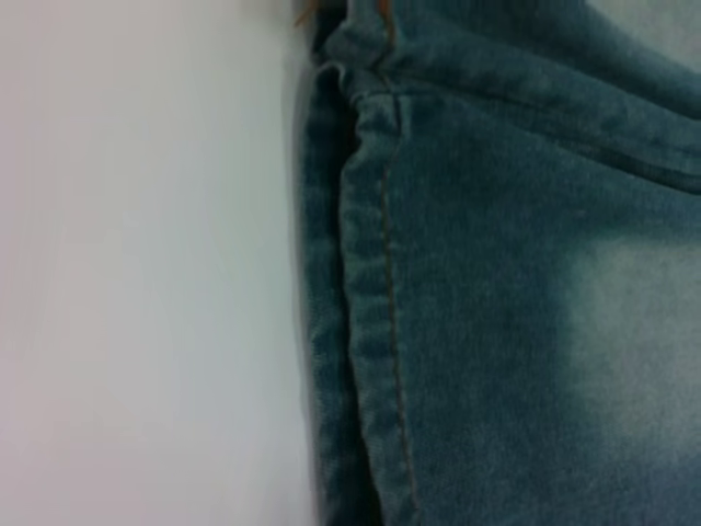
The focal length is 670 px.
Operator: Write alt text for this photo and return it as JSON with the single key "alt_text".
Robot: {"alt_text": "Close-up of faded blue denim with a stitched edge beside a plain white surface"}
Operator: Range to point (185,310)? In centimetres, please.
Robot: 15.9
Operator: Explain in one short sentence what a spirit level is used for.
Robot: A spirit level is used to check whether a surface is perfectly horizontal or vertical.
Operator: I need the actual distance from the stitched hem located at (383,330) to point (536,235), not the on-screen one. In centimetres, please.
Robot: 6.9
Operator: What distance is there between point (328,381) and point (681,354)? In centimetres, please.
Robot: 16.6
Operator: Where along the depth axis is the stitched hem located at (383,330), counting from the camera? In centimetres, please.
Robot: 18.5
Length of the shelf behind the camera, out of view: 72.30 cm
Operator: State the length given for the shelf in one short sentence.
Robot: The shelf is 72.30 cm long.
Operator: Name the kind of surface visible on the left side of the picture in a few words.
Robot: A plain, smooth white surface
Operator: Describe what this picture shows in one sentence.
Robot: A close-up shows faded blue denim fabric with stitched seams and folds, lying next to a plain white surface.
